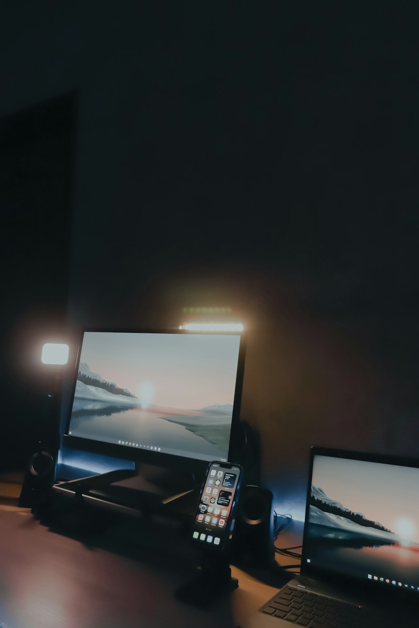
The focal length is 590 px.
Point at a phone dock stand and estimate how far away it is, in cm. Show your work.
Position in the image: (208, 581)
Opposite edges: (184, 601), (228, 562)
Size in the image = √((228 - 184)² + (601 - 562)²) = 59 px
Real size ≈ 10.5 cm
Depth = focal length · real size / size in the image = 590 · 10.5 / 59 = 105.0 cm
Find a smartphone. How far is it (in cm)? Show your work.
Position in the image: (217, 505)
Opposite edges: (207, 547), (227, 462)
Size in the image = √((227 - 207)² + (547 - 462)²) = 87 px
Real size ≈ 16.5 cm
Depth = focal length · real size / size in the image = 590 · 16.5 / 87 = 111.9 cm
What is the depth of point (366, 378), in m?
1.275
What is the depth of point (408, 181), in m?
1.268
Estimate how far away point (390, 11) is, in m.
1.318
